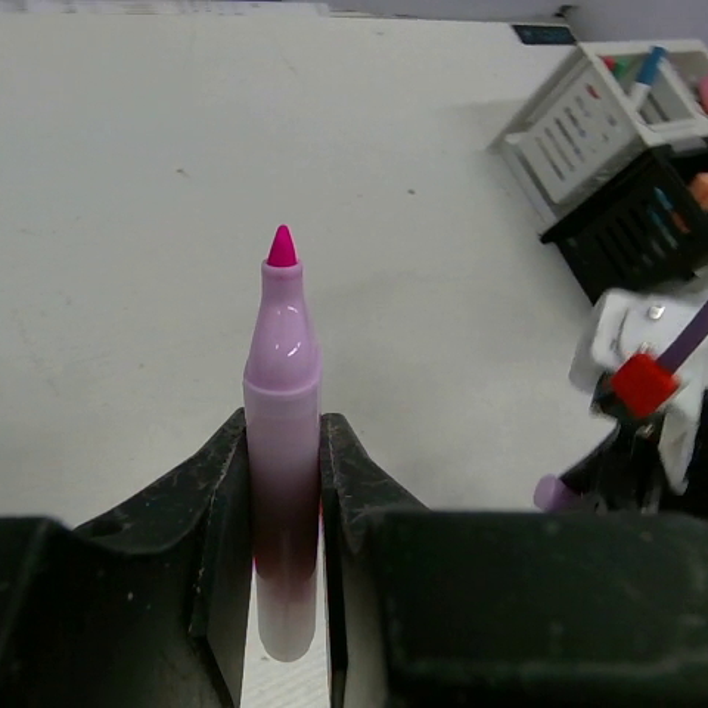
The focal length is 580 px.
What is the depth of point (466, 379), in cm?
46.2
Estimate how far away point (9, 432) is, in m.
0.33
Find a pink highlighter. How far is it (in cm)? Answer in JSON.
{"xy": [282, 369], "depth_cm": 10.2}
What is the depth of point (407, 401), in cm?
43.5
